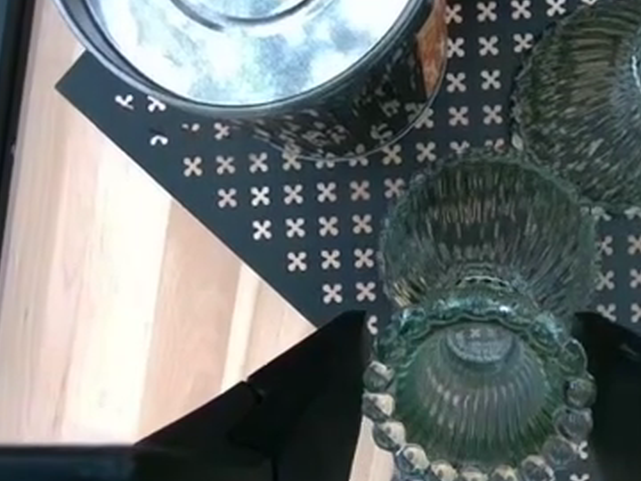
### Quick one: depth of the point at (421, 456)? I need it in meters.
0.096 m

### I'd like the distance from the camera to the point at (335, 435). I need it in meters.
0.081 m

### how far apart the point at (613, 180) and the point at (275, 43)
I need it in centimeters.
11.8 cm

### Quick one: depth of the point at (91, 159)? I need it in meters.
0.364 m

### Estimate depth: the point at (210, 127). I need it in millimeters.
203 mm

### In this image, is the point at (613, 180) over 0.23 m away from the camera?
no

